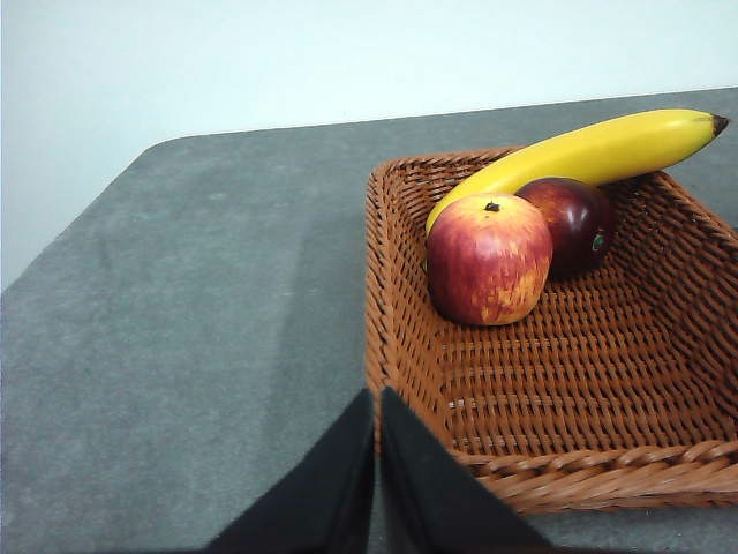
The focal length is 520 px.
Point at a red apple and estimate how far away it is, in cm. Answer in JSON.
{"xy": [488, 245], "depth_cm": 27.3}
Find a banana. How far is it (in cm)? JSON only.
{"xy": [631, 144], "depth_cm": 33.0}
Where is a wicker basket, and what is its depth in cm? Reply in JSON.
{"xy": [595, 403], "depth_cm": 25.8}
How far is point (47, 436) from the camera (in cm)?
27.9
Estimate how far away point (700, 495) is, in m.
0.21
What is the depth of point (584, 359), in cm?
28.4
